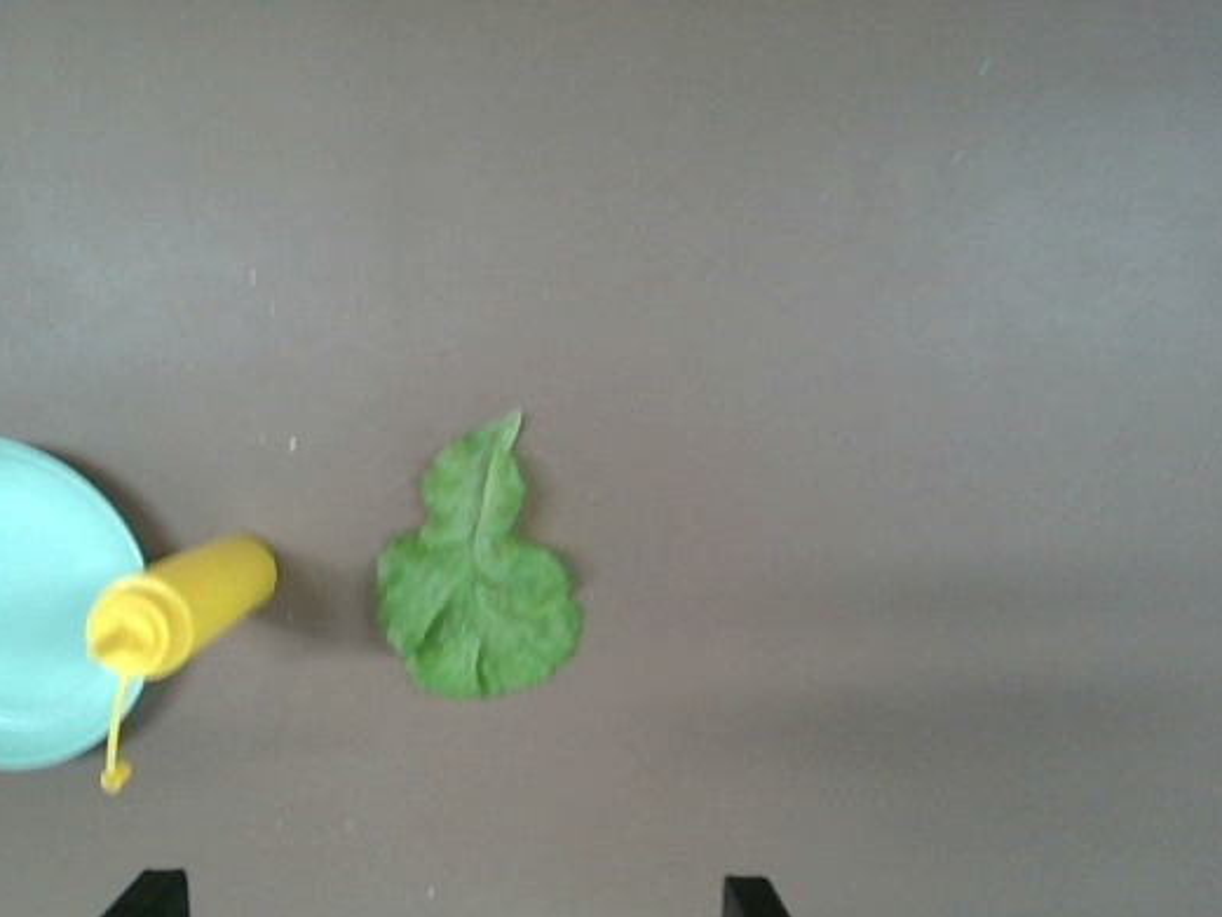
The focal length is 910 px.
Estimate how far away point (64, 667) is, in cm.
55.5
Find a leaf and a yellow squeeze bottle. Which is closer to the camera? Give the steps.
Leaf: at (479, 615), depth ≈ 53.5 cm
Yellow squeeze bottle: at (167, 610), depth ≈ 40.1 cm
Compare the depths: 40.1 < 53.5
Closer: yellow squeeze bottle
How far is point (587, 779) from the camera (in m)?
0.562
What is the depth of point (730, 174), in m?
0.490
